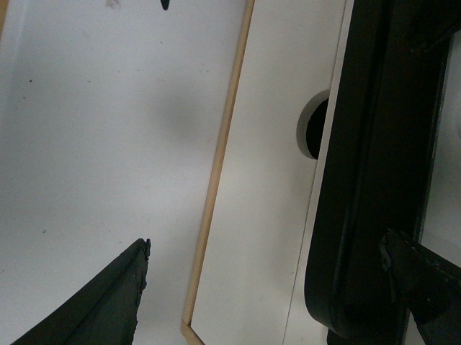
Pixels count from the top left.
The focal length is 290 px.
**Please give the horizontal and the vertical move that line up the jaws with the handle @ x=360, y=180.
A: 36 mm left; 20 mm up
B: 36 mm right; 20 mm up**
B

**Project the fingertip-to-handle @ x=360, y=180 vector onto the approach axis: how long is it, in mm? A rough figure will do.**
8 mm

